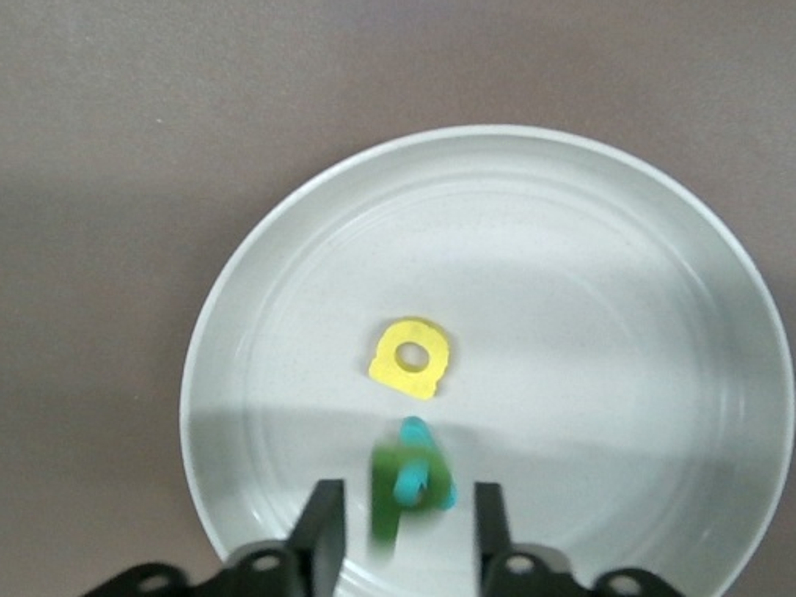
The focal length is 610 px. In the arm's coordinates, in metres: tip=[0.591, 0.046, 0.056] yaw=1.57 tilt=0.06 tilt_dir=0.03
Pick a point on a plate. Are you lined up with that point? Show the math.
Plate: pixel (616, 385)
Spot straight below the gripper: (419, 440)
Gap right in the image: about 0.070 m
Gap up in the image: about 0.018 m
Image right, in the arm's axes = (cos(yaw), sin(yaw)) = (cos(1.57), sin(1.57)) = (0.001, 1.000)
Image up, in the arm's axes = (-sin(yaw), cos(yaw)) = (-1.000, 0.001)
Move = gap right * image right + gap up * image up = 0.070 * (0.001, 1.000) + 0.018 * (-1.000, 0.001) = (-0.018, 0.070) m
New position = tip + move = (0.591, 0.046) + (-0.018, 0.070) = (0.573, 0.116) m
Distance to move = sqrt((-0.018)^2 + 0.070^2) = 0.072 m
Lined up (within 0.02 m)? 0.072 >= 0.02, so no
